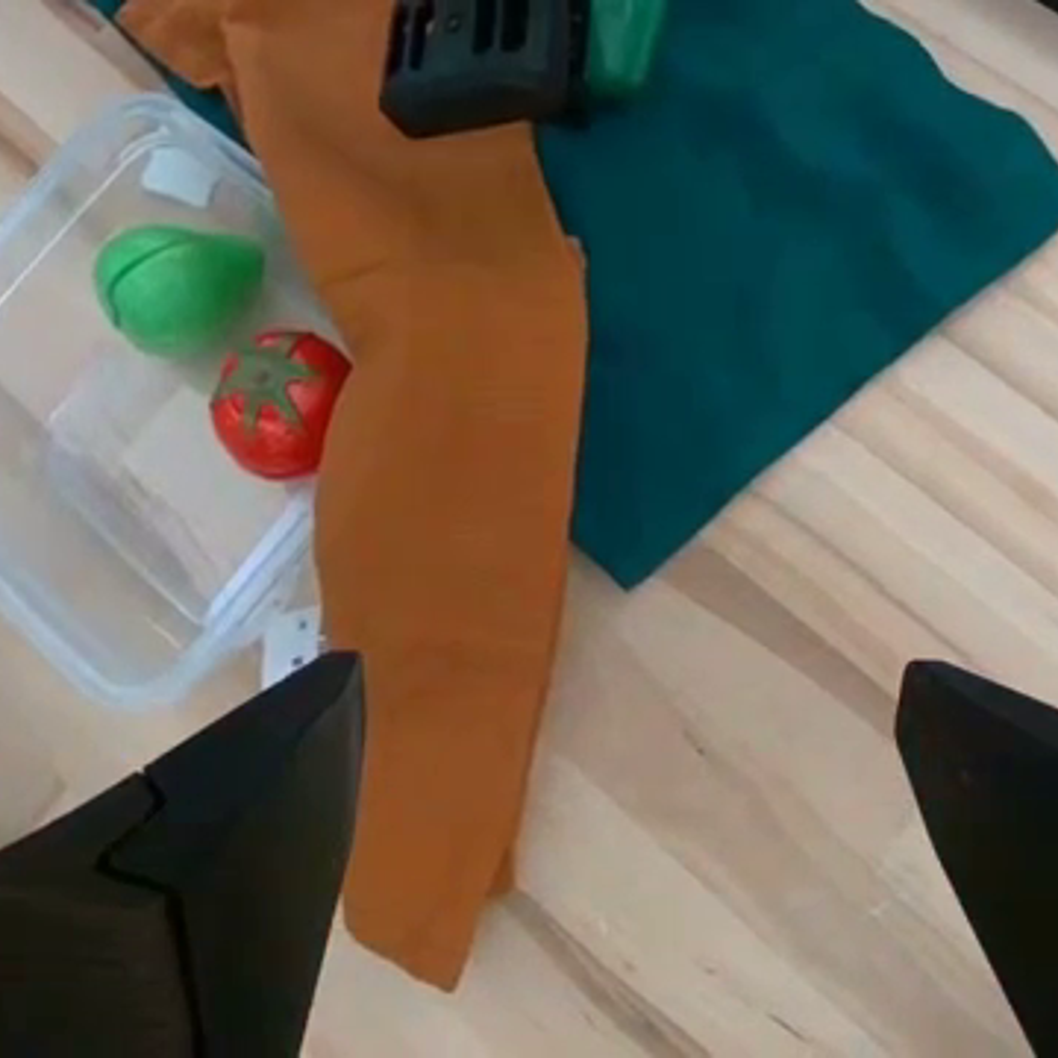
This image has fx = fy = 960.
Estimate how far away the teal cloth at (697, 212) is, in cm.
38.7
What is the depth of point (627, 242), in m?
0.37
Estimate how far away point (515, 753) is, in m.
0.31
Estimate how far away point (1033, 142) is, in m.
0.35
